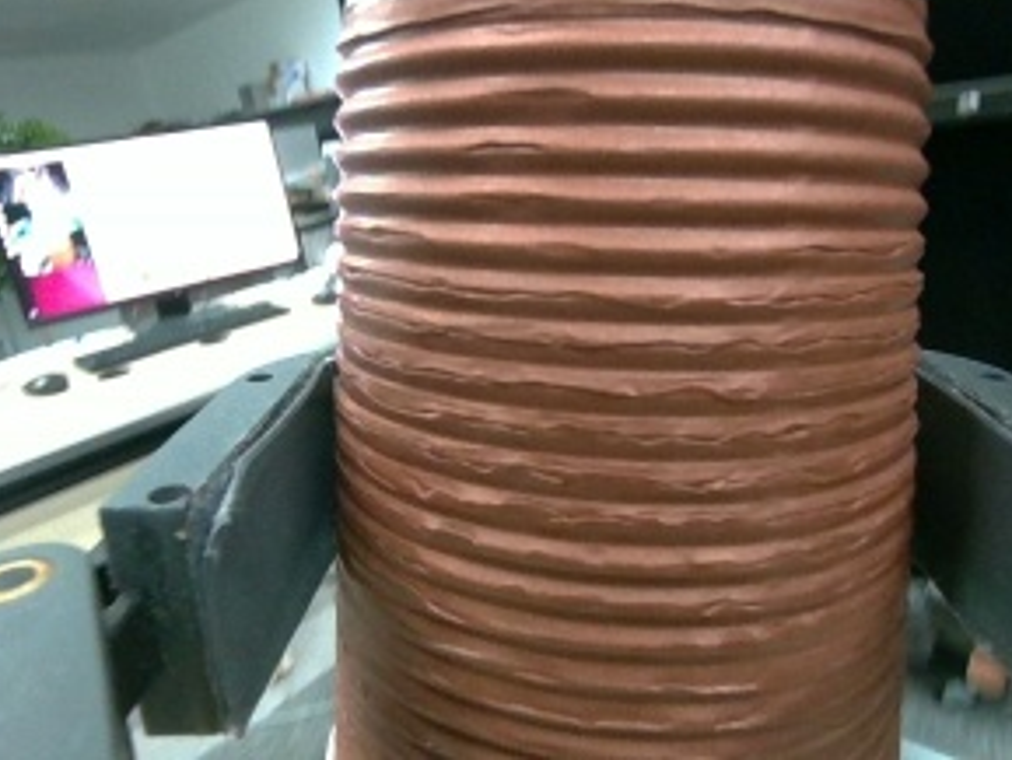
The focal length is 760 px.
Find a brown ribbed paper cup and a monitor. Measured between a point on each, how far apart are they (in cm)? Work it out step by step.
Brown ribbed paper cup: pixel (632, 152), depth ~ 6.0 cm
Monitor: pixel (145, 218), depth ~ 166.0 cm
Offset in the image plane ~ 94.3 cm
Depth offset = 166.0 - 6.0 = 160.0 cm
Distance = sqrt(offset in the image plane**2 + depth offset**2) = sqrt(94.3**2 + 160.0**2) = 185.7 cm
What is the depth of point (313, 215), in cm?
517.7
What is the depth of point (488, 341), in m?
0.064
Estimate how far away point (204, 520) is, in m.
0.066
